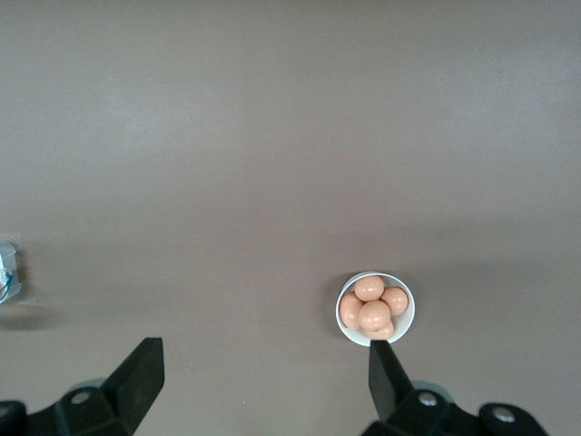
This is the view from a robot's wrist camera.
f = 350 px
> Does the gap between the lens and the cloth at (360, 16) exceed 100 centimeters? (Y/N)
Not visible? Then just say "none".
none
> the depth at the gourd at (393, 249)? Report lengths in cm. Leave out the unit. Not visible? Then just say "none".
none
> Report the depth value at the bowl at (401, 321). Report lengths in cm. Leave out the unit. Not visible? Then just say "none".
53.2
